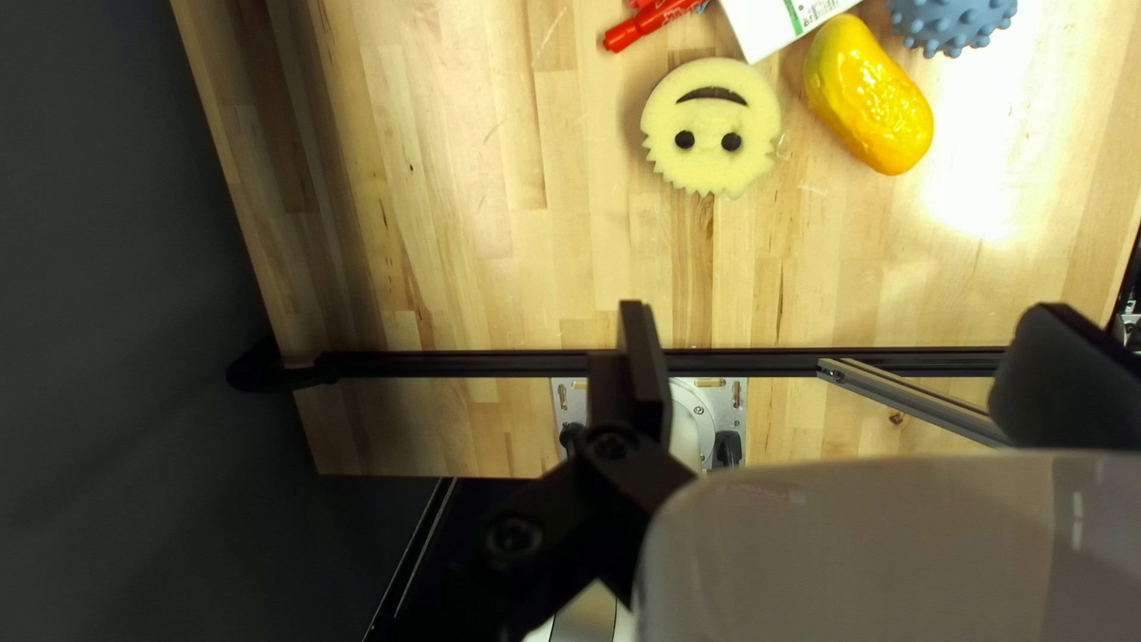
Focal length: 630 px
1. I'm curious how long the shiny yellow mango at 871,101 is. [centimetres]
11.4 centimetres
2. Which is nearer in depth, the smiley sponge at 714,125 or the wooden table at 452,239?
the smiley sponge
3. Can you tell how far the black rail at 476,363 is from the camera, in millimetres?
614 millimetres
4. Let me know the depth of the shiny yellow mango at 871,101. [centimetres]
43.6 centimetres
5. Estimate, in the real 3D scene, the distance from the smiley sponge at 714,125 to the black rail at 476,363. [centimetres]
30.6 centimetres
